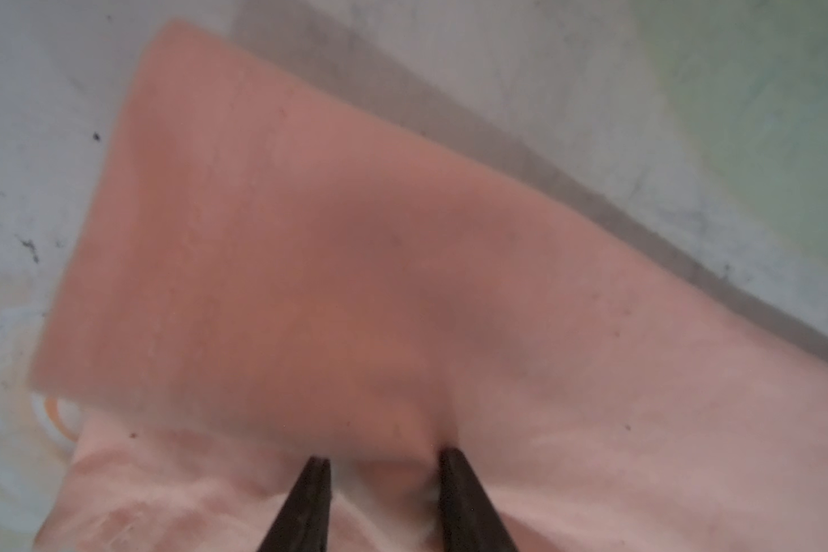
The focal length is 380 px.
Aligning the claw with the cloth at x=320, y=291 in the gripper frame takes 1 cm left and 4 cm up.
Counting only the direction the gripper points, the cloth is ahead of the jaw tips by 1 cm.
